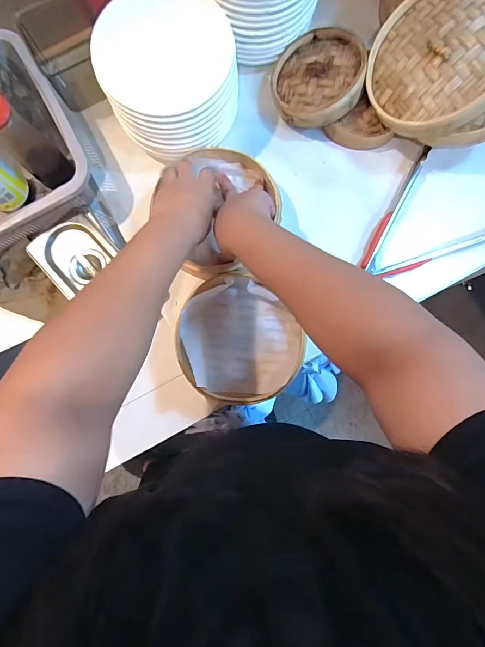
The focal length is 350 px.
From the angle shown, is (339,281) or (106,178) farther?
(106,178)

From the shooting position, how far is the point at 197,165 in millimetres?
535

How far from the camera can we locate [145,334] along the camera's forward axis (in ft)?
1.27

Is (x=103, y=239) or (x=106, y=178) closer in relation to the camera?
(x=103, y=239)

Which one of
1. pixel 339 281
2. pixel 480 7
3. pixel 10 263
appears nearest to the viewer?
pixel 339 281

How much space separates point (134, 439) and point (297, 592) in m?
0.46

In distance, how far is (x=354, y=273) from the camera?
1.172ft

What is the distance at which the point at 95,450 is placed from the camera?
0.995 ft

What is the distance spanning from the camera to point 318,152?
2.016ft

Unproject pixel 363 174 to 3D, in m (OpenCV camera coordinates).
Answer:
(0.203, -0.247, 0.596)

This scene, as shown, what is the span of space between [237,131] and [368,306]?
444mm

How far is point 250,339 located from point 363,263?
0.731 ft

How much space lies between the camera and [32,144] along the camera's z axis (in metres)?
0.59

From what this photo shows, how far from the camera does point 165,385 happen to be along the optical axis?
0.60 m

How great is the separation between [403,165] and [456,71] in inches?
5.47

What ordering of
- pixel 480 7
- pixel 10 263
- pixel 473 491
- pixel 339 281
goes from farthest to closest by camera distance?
1. pixel 10 263
2. pixel 480 7
3. pixel 339 281
4. pixel 473 491

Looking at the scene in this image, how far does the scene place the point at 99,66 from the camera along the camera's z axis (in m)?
0.53

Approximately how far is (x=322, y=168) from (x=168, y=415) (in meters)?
0.50

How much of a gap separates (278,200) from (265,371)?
265mm

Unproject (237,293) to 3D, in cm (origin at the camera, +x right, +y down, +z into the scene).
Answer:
(-0.7, -4.6, 57.1)

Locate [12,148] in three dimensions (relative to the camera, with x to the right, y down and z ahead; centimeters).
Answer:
(-35.5, -26.8, 58.1)

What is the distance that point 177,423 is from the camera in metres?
0.60

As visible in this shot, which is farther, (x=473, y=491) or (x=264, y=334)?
(x=264, y=334)
